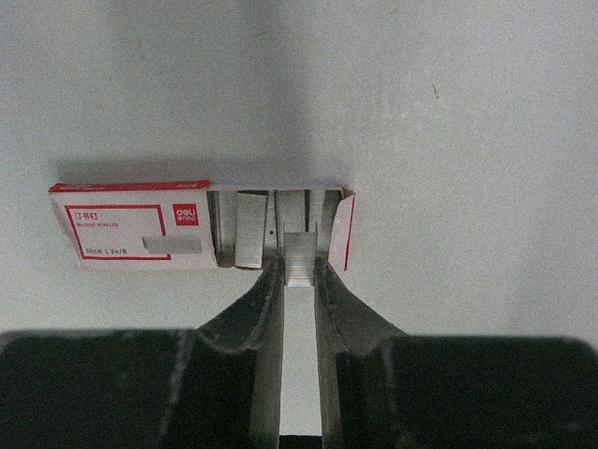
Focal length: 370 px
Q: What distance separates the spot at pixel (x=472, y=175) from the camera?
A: 150 mm.
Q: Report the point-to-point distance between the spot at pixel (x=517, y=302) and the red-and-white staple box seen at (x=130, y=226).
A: 182 mm.
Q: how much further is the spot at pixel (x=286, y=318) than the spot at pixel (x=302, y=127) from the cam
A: 42 mm.
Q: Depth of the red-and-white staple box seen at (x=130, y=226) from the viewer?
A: 151 mm.
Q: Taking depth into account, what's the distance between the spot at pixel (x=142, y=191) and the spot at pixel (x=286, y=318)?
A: 92 mm.
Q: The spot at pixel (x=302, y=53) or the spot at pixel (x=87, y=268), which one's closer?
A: The spot at pixel (x=302, y=53).
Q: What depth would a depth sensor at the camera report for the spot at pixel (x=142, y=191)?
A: 145 mm.
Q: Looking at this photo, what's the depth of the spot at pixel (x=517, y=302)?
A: 177 mm.
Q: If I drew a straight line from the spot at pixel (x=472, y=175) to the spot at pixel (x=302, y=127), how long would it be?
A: 73 mm.
